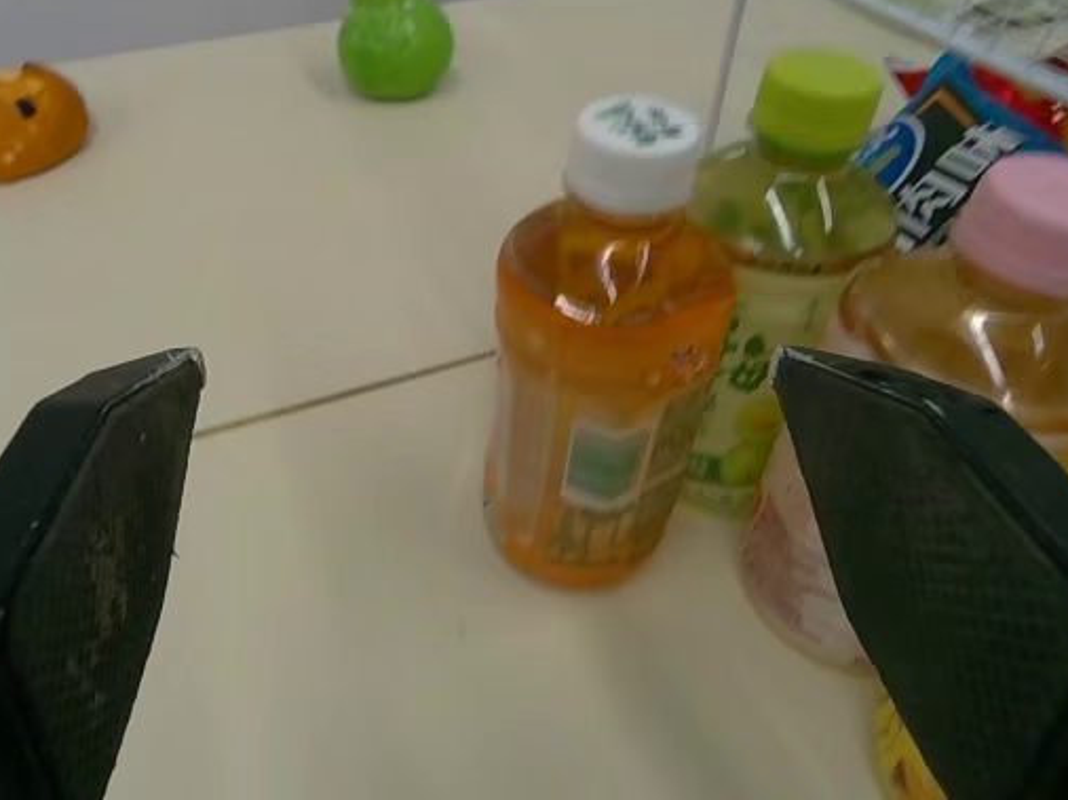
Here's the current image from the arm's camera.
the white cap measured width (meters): 0.03
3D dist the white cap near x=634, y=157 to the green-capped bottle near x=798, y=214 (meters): 0.06
